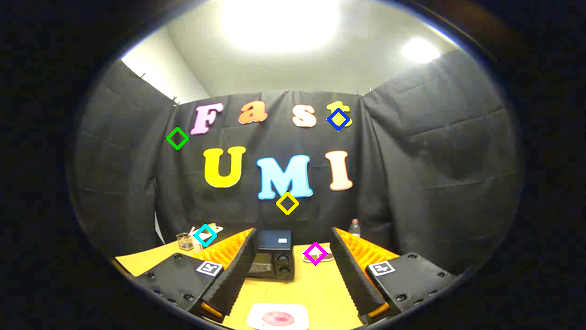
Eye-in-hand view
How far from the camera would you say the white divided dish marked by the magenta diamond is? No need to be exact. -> 0.61 meters.
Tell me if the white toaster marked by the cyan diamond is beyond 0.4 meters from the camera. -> Yes.
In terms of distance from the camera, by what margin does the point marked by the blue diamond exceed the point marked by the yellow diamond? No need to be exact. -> 0.23 meters.
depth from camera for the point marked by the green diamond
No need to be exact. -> 1.04 meters.
